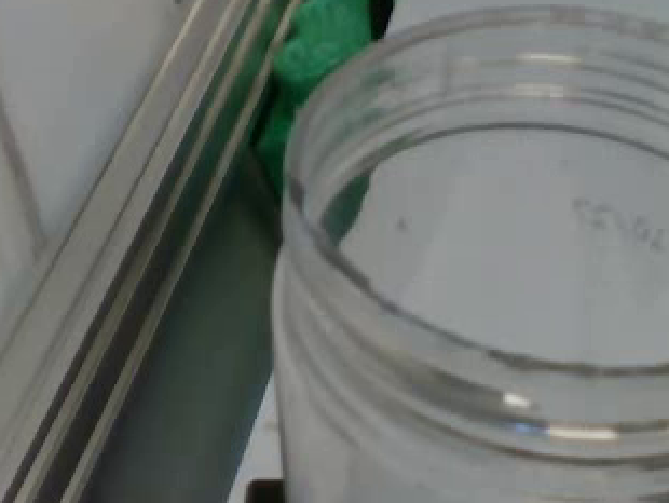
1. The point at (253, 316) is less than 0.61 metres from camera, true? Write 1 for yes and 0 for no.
0
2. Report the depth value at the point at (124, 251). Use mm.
705 millimetres
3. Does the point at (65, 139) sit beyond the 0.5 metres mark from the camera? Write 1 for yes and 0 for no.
1
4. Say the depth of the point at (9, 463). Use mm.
603 millimetres
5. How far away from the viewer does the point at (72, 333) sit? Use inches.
26.1 inches
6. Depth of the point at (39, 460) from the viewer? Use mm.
615 millimetres
